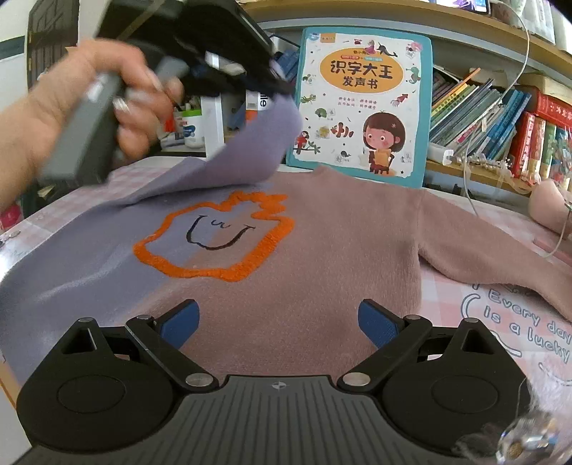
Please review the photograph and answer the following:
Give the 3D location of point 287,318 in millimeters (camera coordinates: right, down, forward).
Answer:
(7, 51, 167)

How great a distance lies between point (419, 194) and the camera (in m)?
0.320

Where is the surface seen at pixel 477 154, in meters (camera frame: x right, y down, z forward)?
(0.391, -0.164, 0.393)

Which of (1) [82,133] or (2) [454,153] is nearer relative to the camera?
(1) [82,133]

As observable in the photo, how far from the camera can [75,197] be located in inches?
15.92

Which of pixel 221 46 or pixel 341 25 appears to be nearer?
pixel 221 46

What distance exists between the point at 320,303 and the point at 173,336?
0.362 ft

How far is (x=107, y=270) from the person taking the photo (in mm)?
210

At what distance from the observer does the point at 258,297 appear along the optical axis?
0.600ft

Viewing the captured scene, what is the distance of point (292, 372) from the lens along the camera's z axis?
13.3 cm

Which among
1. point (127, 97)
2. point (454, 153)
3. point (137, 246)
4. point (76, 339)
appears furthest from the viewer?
point (454, 153)

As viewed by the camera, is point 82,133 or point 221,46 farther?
point 221,46

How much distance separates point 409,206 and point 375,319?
242 millimetres

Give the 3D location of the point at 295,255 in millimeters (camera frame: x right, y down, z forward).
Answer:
(16, 14, 226)

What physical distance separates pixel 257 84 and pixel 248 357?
8.30 inches

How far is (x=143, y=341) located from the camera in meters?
0.069

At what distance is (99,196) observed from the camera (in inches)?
15.69

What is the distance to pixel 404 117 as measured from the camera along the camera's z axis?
0.375 m

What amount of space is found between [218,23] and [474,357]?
20.9cm

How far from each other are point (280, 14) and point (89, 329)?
0.608 meters

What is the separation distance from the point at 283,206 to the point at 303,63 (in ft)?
1.010

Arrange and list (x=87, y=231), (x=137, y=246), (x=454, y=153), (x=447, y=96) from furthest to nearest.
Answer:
1. (x=454, y=153)
2. (x=447, y=96)
3. (x=87, y=231)
4. (x=137, y=246)

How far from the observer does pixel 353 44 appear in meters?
0.372
